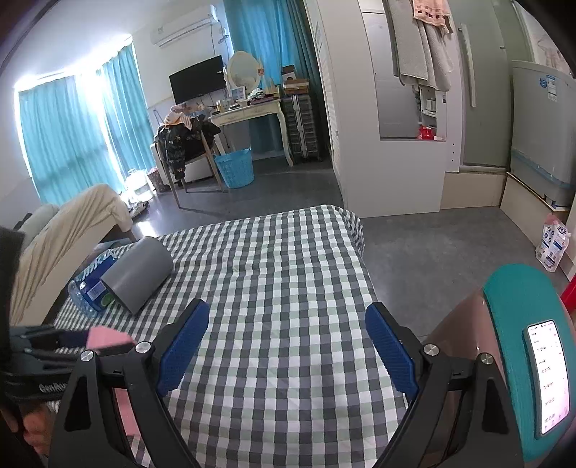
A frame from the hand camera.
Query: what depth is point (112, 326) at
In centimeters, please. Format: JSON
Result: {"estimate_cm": 23}
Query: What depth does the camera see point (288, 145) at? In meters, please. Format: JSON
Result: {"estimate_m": 2.09}
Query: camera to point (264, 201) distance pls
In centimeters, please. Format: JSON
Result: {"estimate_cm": 165}
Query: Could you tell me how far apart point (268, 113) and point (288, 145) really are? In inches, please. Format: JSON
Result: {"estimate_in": 16}
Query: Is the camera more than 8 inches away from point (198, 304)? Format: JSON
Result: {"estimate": false}
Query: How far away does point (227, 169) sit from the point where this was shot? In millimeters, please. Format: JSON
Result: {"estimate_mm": 1852}
